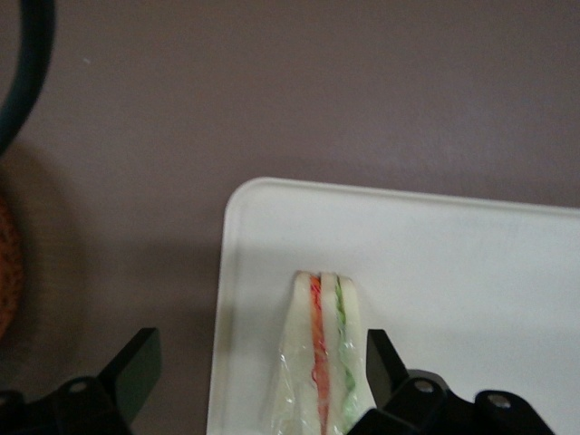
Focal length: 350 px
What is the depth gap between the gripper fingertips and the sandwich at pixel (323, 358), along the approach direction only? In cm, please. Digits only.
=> 9.7
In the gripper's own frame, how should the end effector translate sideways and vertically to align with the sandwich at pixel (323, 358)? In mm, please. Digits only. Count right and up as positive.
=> (+37, -70)
